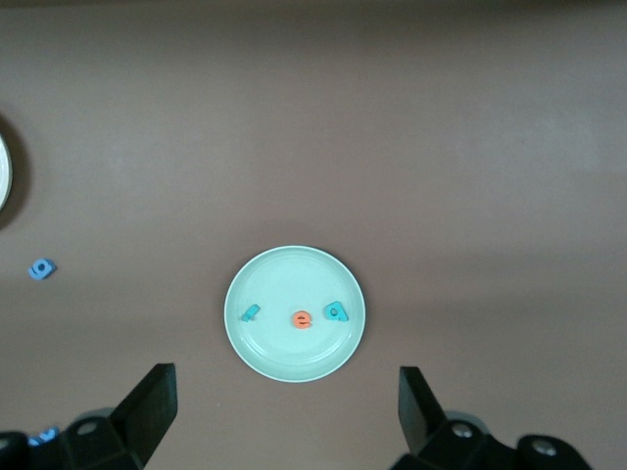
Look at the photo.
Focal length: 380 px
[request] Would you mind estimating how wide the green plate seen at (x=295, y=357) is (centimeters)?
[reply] 20.0 centimeters
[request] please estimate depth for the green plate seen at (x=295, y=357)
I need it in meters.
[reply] 0.558 meters
